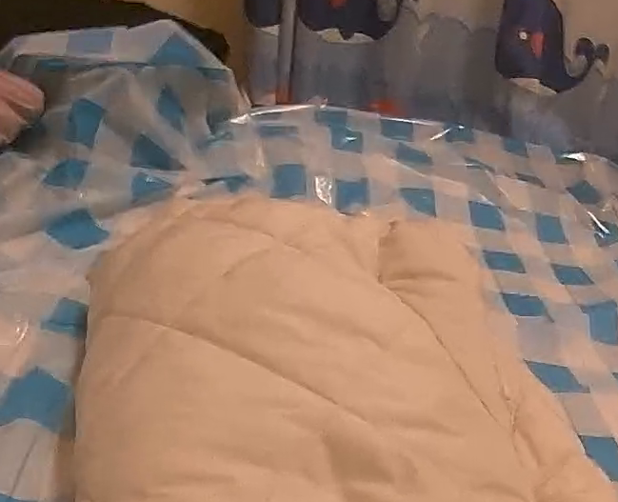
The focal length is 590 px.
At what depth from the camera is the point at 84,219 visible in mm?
613

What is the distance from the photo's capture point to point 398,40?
1.18 metres

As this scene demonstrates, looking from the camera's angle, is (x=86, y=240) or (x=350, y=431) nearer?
(x=350, y=431)

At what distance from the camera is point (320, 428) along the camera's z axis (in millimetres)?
239

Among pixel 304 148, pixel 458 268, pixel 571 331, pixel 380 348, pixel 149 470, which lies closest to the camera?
pixel 149 470

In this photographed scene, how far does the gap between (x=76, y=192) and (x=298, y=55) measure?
2.212 ft

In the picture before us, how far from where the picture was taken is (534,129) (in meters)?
1.16

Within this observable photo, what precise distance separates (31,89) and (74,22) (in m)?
0.18

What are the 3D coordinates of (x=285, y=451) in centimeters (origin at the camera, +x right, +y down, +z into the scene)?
(-0.9, 8.0, 22.8)

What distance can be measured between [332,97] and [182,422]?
108.5 cm

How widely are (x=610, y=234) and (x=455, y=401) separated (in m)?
0.75

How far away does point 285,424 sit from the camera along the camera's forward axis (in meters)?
0.24

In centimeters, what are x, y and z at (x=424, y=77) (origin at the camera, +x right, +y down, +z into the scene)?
(25.0, -37.4, 120.7)

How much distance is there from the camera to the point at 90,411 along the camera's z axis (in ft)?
0.85

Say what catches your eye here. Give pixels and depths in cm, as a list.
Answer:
- whale-print curtain [523, 23]: 109.8 cm
- cream quilted padded jacket [294, 442]: 23.2 cm

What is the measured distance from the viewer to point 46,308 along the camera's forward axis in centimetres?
45.1

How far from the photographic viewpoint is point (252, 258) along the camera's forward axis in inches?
12.75

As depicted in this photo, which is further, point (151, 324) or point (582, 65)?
point (582, 65)
